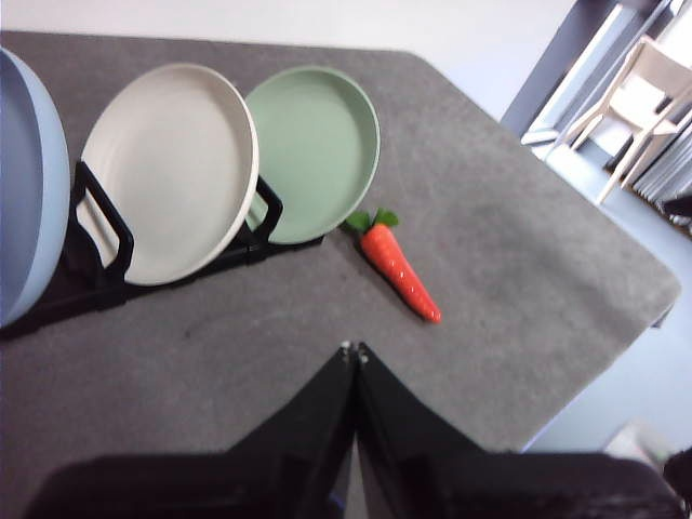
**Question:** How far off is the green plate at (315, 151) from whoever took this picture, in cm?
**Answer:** Roughly 55.9 cm.

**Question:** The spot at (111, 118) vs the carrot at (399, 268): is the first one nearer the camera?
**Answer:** Yes.

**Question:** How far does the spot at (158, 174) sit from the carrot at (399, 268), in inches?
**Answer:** Somewhere around 11.0 in.

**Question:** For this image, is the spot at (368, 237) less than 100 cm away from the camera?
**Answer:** Yes.

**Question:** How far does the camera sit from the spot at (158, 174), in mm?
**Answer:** About 468 mm.

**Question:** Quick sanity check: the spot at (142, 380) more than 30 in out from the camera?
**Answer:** No.

